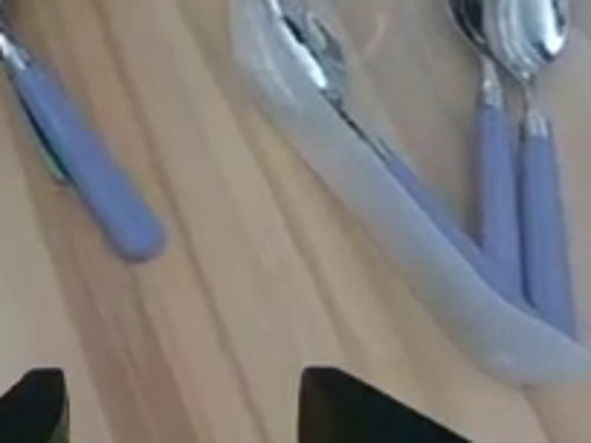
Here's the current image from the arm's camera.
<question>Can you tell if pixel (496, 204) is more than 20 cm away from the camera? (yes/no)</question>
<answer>yes</answer>
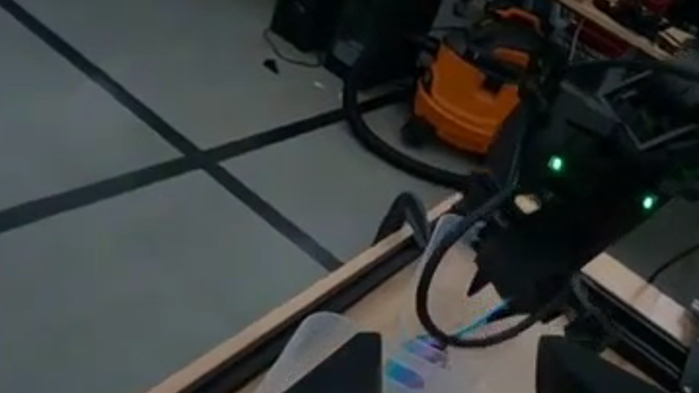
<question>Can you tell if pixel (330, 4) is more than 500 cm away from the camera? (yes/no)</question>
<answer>no</answer>
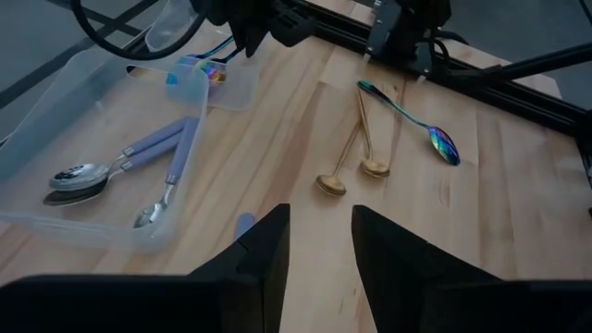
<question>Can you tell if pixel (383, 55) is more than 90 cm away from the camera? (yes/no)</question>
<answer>no</answer>
